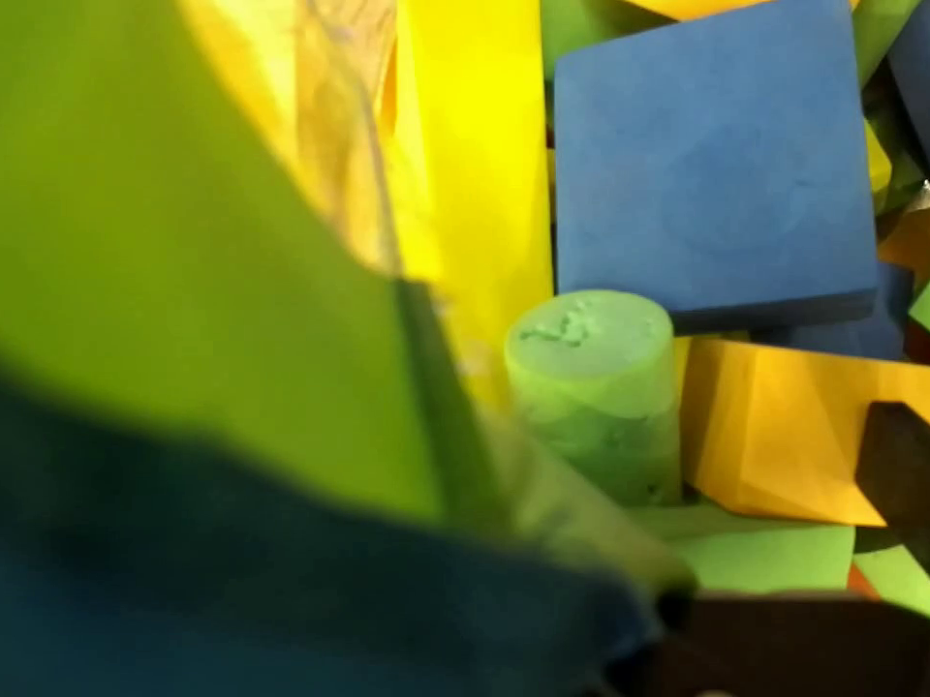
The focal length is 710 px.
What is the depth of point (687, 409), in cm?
18.2
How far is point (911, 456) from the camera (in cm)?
13.9
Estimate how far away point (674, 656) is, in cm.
7.3
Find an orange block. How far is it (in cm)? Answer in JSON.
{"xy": [790, 427], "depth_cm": 16.1}
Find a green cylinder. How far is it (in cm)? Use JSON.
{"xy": [598, 397], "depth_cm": 15.4}
